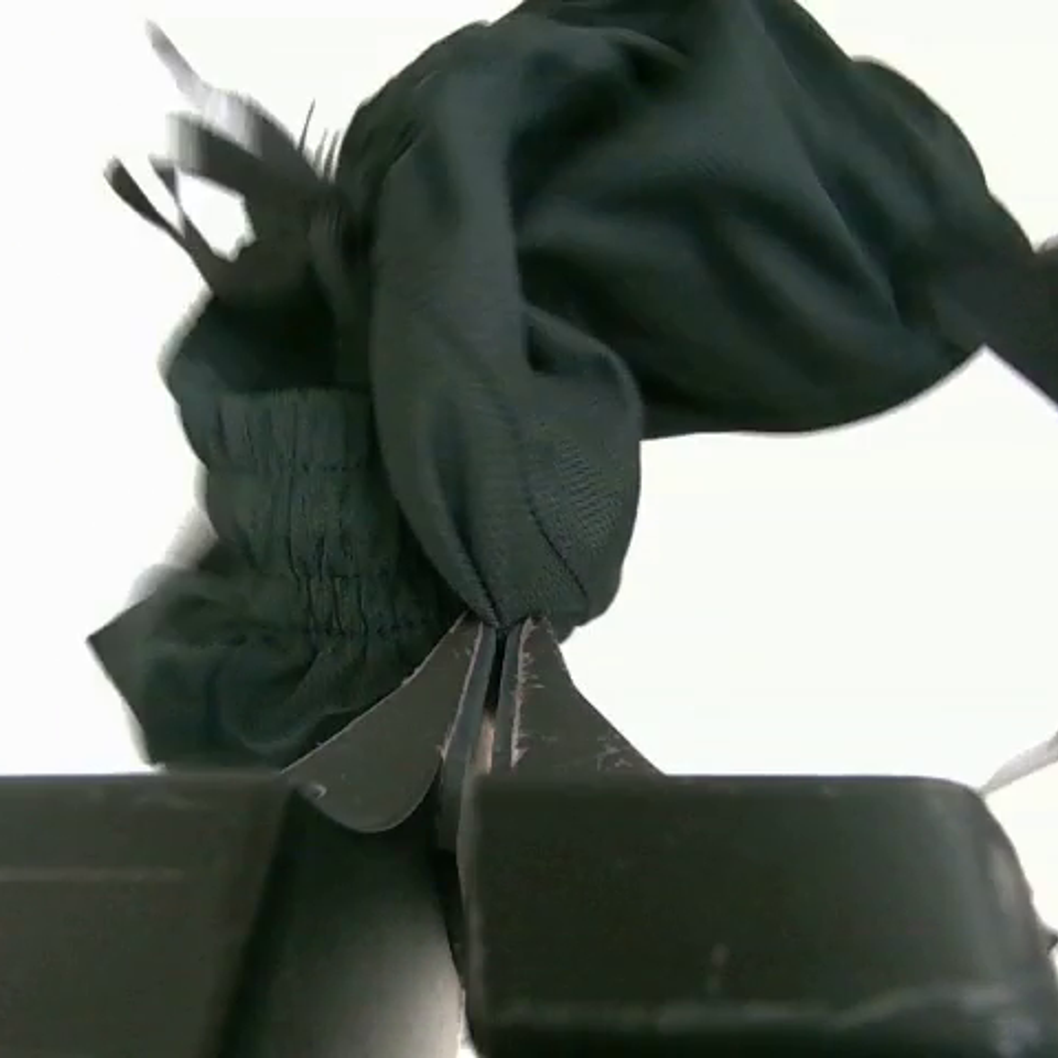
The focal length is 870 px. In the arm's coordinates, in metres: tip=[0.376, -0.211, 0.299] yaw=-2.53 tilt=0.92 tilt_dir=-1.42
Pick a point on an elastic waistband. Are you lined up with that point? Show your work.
Elastic waistband: at (300, 519)
Going straight down, the gripper lands at: (220, 529)
Offset right in the picture ≈ -0.024 m, after correcting for the viewing angle (in raw pixels, the point is right of the landing spot)
Offset up in the picture ≈ 0.018 m
Picture right, in the arm's axes = (cos(yaw), sin(yaw)) = (cos(-2.53), sin(-2.53)) = (-0.819, -0.574)
Picture up, in the arm's axes = (-sin(yaw), cos(yaw)) = (0.574, -0.819)
Move = offset right × picture right + offset up × picture up = -0.024 × (-0.819, -0.574) + 0.018 × (0.574, -0.819) = (0.030, -0.001) m
Target = tip + move = (0.376, -0.211) + (0.030, -0.001) = (0.406, -0.212) m
Length of the move = √(0.030² + (-0.001)²) = 0.030 m
Lined up (within 0.02 m)? 0.030 ≥ 0.02, so no
